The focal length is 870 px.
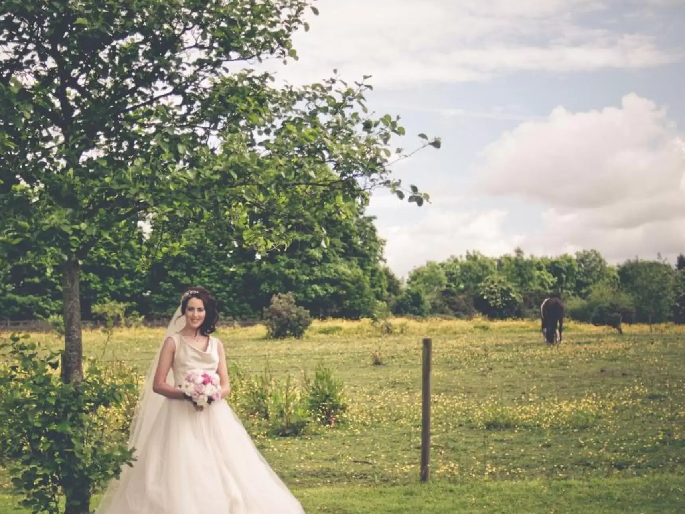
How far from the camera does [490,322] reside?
6235 cm

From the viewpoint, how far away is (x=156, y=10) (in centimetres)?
964

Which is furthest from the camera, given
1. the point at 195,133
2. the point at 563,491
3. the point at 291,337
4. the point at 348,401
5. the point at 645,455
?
the point at 291,337

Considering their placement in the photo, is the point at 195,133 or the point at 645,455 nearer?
the point at 195,133

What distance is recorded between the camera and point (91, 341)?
52138 mm

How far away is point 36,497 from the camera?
979cm

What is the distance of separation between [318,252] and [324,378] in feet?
30.2

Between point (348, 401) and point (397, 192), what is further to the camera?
point (348, 401)

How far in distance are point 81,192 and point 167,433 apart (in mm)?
3080

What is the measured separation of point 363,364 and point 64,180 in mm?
26571

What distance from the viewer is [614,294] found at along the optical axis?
69.1 meters

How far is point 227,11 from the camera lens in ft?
33.3

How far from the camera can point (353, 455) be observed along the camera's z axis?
55.8 feet

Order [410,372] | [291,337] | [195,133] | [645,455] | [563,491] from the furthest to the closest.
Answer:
1. [291,337]
2. [410,372]
3. [645,455]
4. [563,491]
5. [195,133]

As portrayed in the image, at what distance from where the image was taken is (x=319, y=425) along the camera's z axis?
20025mm

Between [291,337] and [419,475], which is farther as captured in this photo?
[291,337]

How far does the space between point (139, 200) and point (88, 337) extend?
48249 mm

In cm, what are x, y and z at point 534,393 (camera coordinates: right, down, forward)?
(530, 378, 2505)

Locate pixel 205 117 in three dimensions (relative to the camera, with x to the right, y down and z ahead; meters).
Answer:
(-1.64, -1.66, 10.26)

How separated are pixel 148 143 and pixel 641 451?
11.6 meters

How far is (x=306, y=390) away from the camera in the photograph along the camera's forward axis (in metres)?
22.2

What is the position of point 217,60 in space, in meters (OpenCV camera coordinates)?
(-1.53, -2.41, 10.50)

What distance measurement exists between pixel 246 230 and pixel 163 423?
8.40 feet
